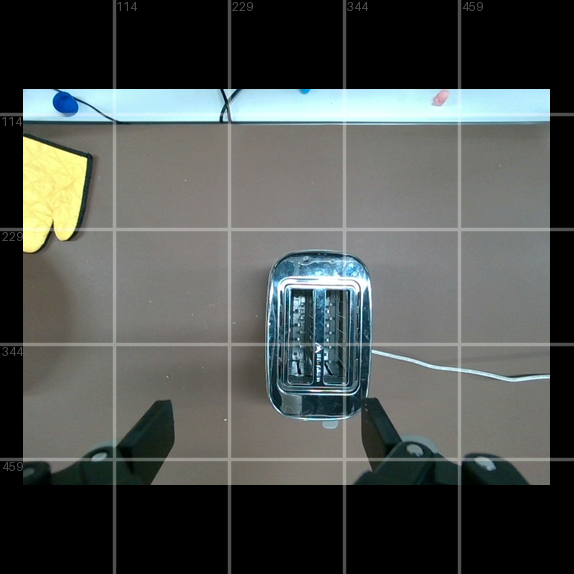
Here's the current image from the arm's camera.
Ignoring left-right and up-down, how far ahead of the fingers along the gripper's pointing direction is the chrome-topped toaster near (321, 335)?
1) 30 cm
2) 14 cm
1)
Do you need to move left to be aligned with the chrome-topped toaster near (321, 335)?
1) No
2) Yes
1)
